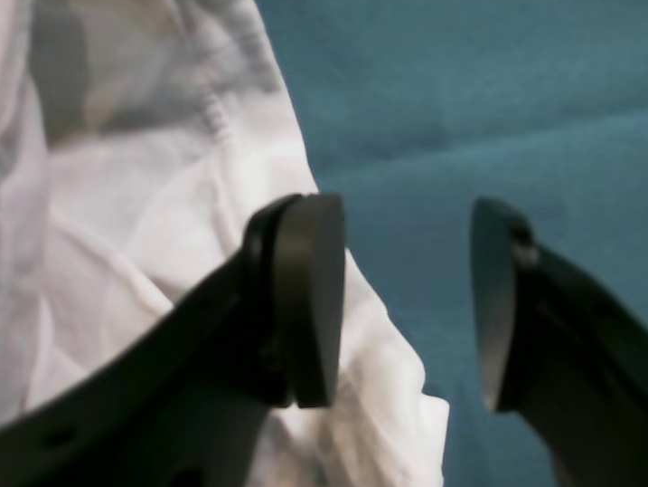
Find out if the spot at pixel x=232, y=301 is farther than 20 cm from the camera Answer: no
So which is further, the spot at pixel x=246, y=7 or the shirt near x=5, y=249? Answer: The more distant is the spot at pixel x=246, y=7.
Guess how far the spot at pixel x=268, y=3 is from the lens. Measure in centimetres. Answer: 18.3 cm.
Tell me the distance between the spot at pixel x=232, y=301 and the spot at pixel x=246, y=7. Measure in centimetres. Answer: My estimate is 10.5 cm.
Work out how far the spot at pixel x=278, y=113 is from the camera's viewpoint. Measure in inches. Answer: Approximately 6.7 in.
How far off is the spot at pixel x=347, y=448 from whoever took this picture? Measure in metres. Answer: Close to 0.144 m.
